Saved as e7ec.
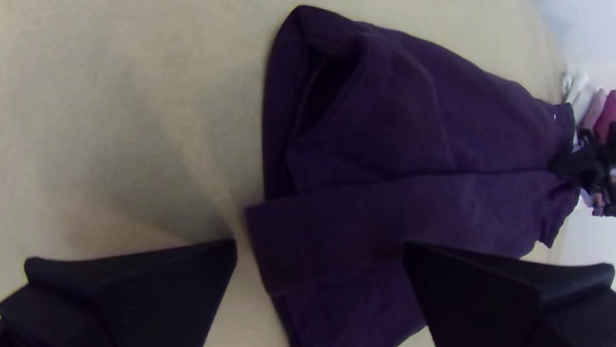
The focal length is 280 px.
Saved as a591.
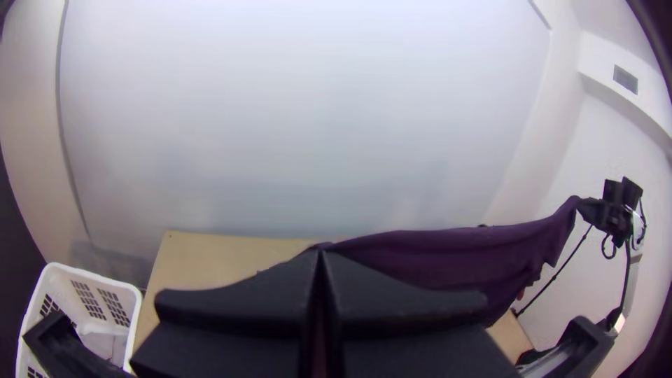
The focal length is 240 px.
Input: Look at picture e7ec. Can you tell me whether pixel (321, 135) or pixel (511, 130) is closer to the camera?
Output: pixel (321, 135)
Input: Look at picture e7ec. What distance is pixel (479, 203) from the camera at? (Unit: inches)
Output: 6.4
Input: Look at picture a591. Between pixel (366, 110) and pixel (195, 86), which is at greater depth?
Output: pixel (366, 110)
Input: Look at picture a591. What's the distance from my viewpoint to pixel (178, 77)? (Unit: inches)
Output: 18.3
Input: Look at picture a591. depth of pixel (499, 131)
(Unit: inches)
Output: 29.3
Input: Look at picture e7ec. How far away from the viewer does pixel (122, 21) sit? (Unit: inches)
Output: 3.4
